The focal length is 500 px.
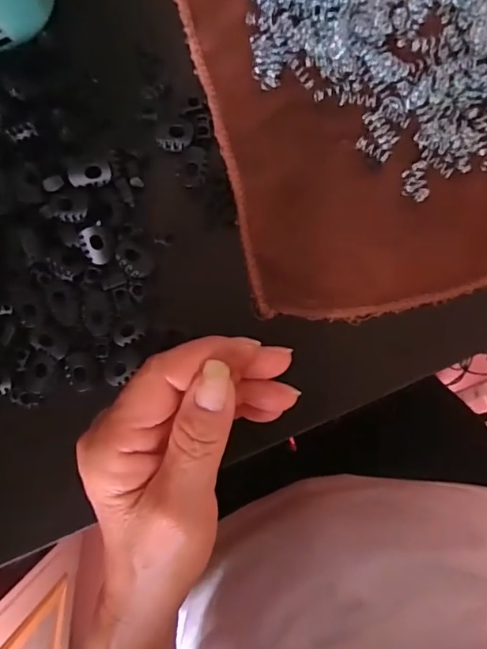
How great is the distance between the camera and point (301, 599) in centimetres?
31.1

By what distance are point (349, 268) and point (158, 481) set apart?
14.6 cm

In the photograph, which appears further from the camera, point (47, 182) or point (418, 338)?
point (418, 338)

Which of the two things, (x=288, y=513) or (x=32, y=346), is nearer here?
(x=32, y=346)

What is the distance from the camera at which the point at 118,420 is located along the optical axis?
199 mm

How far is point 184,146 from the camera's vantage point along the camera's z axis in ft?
0.86

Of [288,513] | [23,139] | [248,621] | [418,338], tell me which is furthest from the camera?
[418,338]

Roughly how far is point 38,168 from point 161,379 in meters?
0.14

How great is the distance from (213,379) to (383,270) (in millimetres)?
120

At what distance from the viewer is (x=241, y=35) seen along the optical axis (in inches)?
10.53

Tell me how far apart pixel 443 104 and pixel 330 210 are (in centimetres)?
7.8

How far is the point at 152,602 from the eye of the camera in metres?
0.22

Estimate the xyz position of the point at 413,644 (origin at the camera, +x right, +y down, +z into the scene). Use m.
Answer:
(0.090, 0.171, 0.268)

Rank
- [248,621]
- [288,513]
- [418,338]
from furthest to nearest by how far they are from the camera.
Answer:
[418,338]
[288,513]
[248,621]

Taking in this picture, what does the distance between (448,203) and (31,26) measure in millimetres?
233

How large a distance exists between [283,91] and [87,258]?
0.445 feet

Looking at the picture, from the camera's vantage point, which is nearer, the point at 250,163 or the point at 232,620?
the point at 250,163

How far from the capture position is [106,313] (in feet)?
0.87

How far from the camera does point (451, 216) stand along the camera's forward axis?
26.3 cm

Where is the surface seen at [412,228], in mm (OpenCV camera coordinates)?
(89, -50, 264)

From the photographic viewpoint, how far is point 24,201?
0.858 feet

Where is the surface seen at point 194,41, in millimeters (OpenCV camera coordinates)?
(-26, -151, 267)

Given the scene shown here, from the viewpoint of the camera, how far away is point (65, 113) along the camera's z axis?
26.1cm
